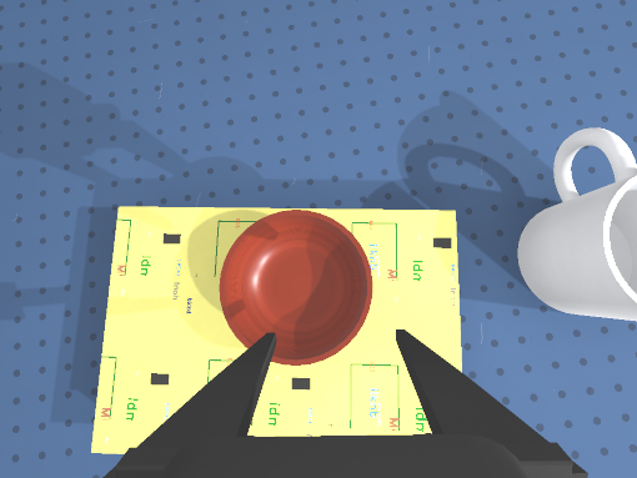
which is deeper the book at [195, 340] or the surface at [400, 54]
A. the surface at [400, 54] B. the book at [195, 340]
A.
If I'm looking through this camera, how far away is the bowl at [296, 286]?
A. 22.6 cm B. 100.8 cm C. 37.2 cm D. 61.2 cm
A.
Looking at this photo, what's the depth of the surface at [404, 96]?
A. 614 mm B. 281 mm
B.
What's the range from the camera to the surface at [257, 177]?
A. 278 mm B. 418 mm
A.
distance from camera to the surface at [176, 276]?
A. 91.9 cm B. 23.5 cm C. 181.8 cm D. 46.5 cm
B.
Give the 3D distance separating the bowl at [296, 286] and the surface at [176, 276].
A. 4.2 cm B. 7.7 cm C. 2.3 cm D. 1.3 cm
B.
